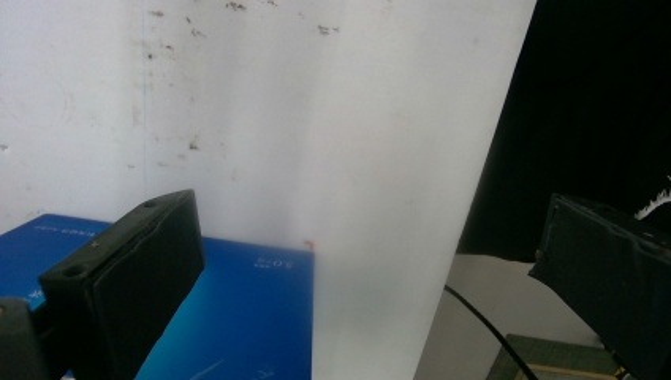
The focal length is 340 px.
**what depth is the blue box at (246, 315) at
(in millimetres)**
233 millimetres.

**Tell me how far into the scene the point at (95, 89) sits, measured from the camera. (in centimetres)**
27.3 centimetres.

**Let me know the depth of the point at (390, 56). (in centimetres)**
27.8 centimetres.

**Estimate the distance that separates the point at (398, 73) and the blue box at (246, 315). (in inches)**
8.6 inches.

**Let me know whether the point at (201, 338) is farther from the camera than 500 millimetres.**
No.

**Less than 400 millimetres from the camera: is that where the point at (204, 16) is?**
Yes.

